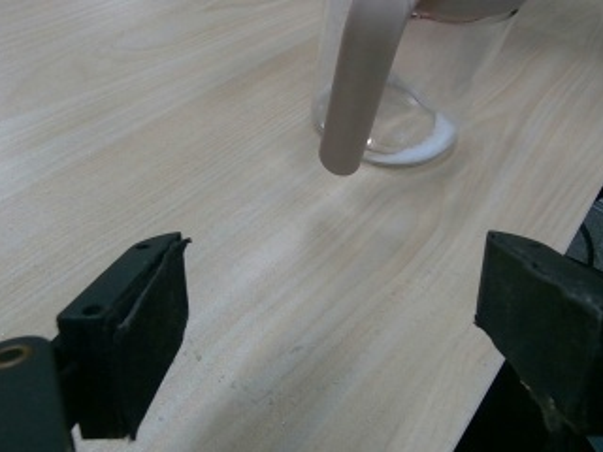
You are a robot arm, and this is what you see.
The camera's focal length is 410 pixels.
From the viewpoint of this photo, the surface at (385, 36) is 123 mm away.
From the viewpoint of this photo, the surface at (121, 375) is 64 mm away.
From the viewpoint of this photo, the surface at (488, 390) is 149 mm away.
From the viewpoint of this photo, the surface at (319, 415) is 131 mm away.
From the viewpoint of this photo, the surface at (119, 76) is 222 mm away.
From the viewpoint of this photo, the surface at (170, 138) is 198 mm away.
